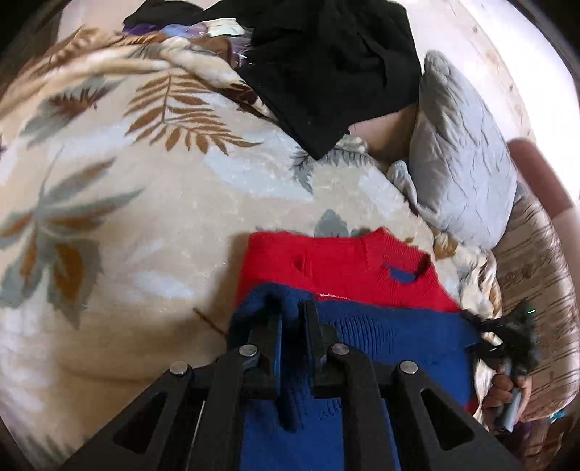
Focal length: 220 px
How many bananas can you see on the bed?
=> There are no bananas on the bed.
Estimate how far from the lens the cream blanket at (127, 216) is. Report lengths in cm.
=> 12.4 cm.
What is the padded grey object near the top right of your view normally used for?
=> Resting your head on
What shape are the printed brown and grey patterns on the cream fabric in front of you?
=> Leaf-shaped
